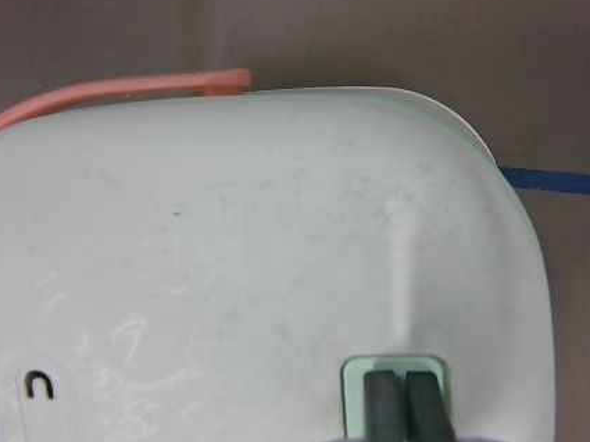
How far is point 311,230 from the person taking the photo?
151 mm

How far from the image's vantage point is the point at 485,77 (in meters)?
0.304

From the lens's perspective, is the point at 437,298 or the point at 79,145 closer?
the point at 437,298

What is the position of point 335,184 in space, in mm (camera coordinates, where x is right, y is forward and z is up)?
(9, 149, 9)

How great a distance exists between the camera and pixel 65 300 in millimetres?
170

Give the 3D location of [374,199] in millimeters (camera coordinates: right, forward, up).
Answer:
(18, 147, 5)

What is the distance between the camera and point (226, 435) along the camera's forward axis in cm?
16.7

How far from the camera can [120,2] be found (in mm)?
341

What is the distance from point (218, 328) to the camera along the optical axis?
16.1 centimetres

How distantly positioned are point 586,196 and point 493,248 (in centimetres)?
18.7

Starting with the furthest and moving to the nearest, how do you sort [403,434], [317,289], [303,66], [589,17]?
[303,66] → [589,17] → [317,289] → [403,434]

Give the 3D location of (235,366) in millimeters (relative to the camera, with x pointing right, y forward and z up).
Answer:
(-14, 162, -35)

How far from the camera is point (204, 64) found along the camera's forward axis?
33.8 centimetres

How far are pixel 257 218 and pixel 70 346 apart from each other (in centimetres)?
6.1

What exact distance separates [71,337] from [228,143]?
64 mm

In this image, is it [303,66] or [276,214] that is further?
[303,66]

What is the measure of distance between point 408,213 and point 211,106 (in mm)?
60

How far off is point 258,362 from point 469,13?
21.4 centimetres

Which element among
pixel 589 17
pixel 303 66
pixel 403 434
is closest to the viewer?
pixel 403 434

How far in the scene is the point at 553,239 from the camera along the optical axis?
31.6 cm

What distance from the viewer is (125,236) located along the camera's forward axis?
0.535 feet

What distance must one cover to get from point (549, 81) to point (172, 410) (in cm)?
23.0

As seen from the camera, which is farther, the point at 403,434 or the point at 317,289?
the point at 317,289
